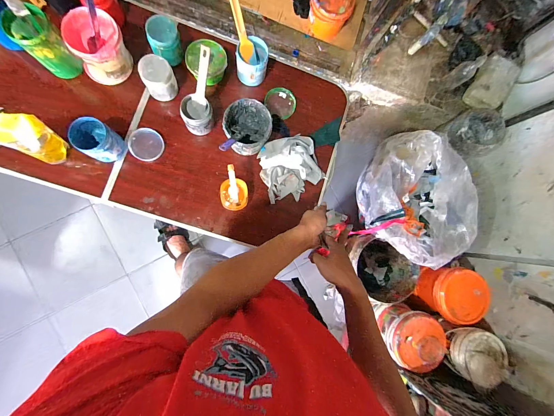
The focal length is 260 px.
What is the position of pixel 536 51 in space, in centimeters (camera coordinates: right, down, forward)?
(139.6, -84.2, 141.3)

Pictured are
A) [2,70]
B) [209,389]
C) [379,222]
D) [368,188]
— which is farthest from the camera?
[368,188]

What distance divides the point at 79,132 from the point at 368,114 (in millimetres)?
1505

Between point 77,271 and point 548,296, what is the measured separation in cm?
202.7

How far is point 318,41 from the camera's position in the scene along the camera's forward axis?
1.470 meters

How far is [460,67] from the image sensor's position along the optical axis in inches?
57.93

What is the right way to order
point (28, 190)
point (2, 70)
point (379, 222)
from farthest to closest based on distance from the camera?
point (28, 190) > point (379, 222) > point (2, 70)

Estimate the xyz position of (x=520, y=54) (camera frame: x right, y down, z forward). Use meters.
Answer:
(1.393, -0.881, 1.501)

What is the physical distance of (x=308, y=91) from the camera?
838mm

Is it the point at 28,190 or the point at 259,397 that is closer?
the point at 259,397

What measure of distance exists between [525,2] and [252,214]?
6.125 feet

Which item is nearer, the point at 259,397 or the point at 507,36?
the point at 259,397

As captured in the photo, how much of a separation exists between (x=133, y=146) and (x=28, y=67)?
40.3 cm

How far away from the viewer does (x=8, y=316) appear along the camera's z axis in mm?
1442

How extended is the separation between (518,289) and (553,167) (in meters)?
0.571

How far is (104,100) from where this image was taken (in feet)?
2.811

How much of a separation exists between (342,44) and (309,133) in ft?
3.443

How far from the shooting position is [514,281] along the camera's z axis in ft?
3.467

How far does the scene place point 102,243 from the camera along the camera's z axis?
1339 mm

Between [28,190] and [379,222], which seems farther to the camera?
[28,190]

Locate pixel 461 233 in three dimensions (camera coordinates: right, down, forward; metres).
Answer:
(0.750, 0.104, 1.065)

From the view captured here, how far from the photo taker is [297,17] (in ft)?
4.877

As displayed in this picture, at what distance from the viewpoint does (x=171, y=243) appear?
1355mm
